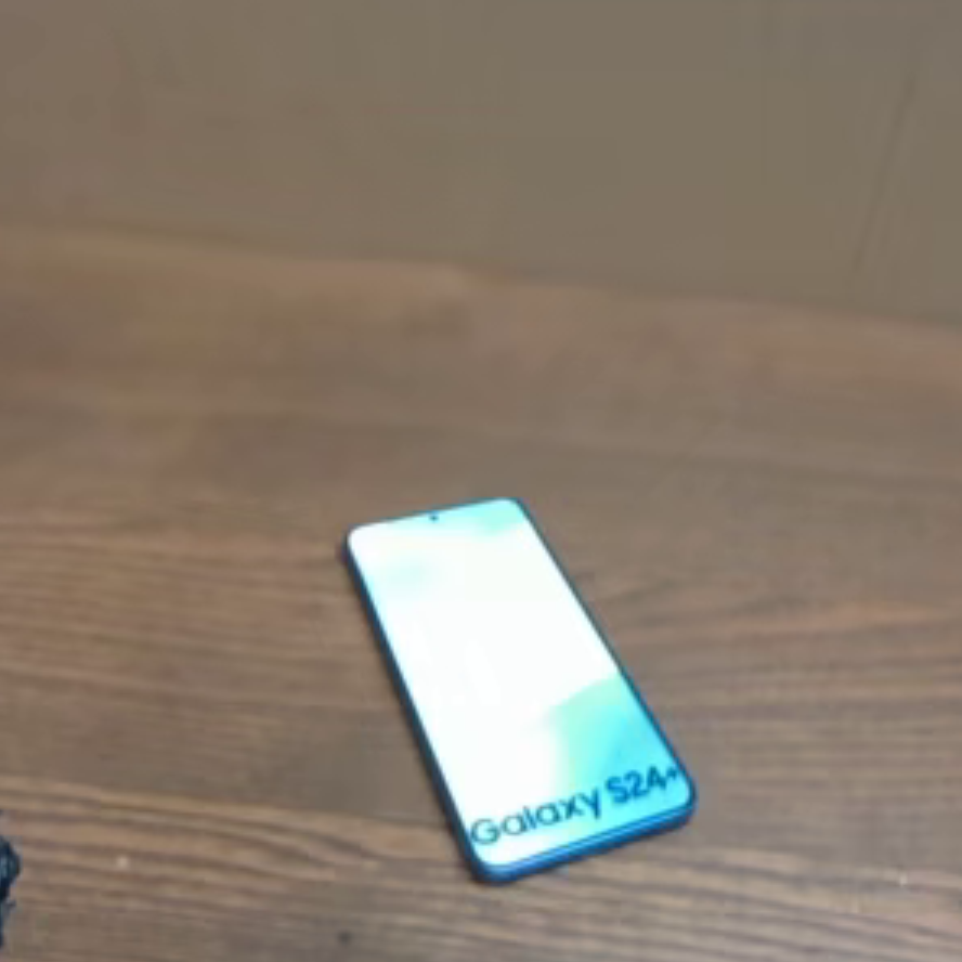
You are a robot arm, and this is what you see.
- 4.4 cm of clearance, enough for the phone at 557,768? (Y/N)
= N.
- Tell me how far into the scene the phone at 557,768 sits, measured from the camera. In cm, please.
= 33.4
